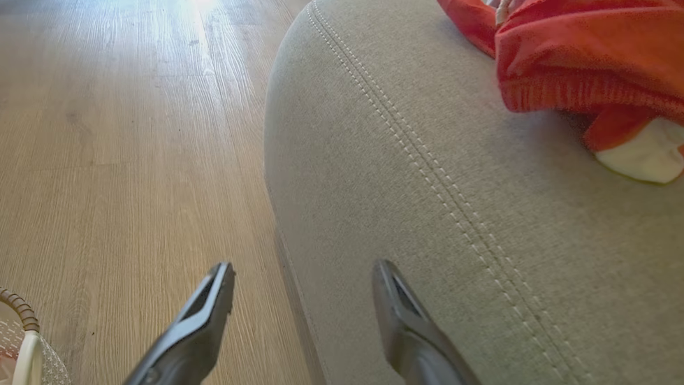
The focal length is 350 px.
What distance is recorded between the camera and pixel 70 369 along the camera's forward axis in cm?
35.3

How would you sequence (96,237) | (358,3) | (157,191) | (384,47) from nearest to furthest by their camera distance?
(384,47) < (358,3) < (96,237) < (157,191)

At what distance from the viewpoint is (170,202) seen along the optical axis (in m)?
0.548

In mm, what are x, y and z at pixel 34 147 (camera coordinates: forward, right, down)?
(568, -559, -86)

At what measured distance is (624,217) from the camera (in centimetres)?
16.8

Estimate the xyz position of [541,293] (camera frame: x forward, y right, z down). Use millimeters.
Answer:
(150, 81, 42)

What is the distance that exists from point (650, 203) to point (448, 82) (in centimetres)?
12.0

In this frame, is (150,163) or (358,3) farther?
(150,163)

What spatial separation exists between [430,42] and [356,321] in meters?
0.201

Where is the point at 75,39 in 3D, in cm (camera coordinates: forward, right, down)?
(83.3, -68.7, -39.9)

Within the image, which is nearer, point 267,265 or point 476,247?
point 476,247

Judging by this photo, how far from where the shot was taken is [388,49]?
257 millimetres

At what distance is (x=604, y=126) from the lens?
0.183m

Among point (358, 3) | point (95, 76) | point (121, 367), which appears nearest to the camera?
point (358, 3)

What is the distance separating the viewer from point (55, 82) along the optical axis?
2.301 feet

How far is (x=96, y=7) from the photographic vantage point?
0.974 metres

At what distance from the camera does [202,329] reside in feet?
0.258

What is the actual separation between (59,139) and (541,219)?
75.7cm

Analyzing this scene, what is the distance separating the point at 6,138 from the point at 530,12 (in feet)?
2.652

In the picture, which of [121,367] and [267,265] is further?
[267,265]

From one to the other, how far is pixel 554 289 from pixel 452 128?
0.319ft

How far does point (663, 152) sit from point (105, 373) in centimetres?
51.6

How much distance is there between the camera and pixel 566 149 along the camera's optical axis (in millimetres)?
193
